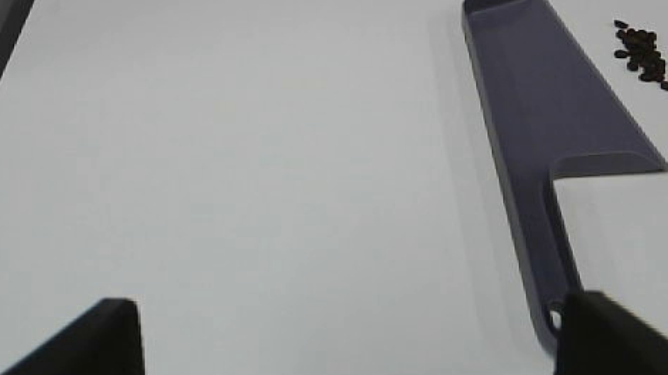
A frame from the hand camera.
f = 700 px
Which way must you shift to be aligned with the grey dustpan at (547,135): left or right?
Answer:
The grey dustpan at (547,135)? right.
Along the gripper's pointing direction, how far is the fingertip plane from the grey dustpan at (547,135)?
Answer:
37.1 cm in the pointing direction.
